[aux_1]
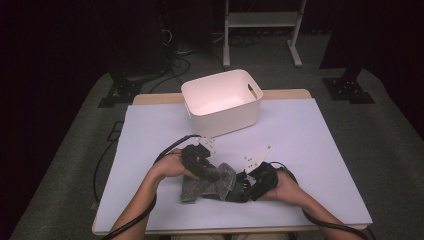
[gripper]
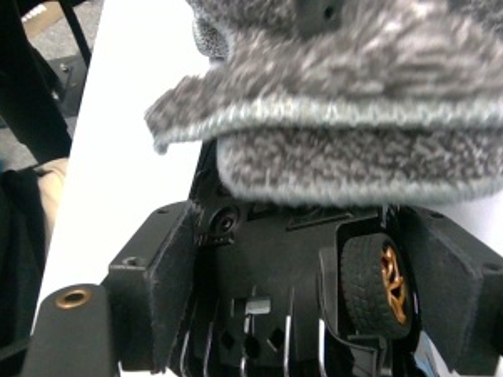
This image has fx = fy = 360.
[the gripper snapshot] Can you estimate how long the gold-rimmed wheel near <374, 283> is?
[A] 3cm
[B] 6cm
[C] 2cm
C

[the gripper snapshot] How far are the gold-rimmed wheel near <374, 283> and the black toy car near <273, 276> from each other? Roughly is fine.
2cm

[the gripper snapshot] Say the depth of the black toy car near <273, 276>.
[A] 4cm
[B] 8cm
B

